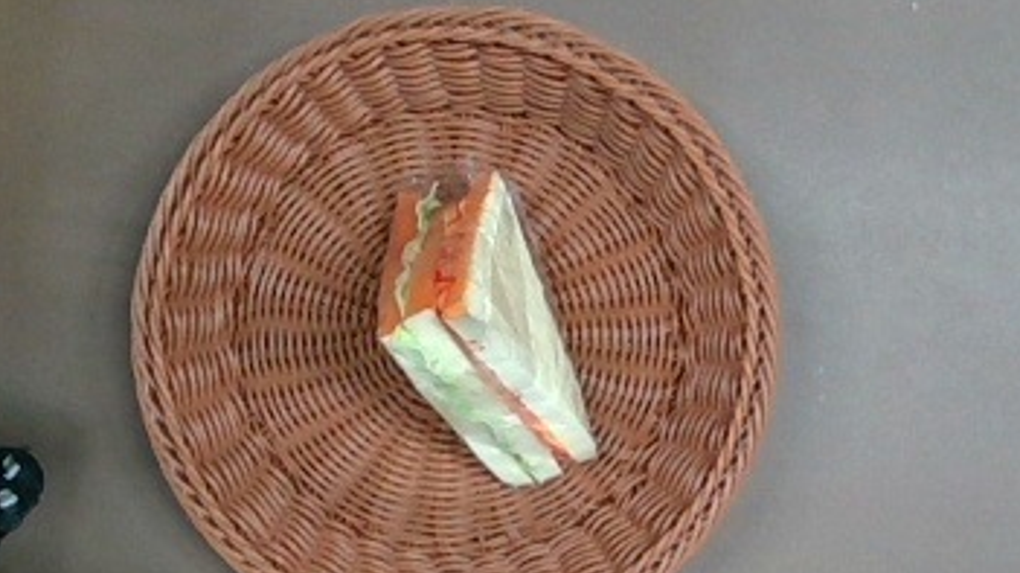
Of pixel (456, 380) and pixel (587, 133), pixel (456, 380) is higher.
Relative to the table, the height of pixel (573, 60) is 2 inches.
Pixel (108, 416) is 0 inches above the table.
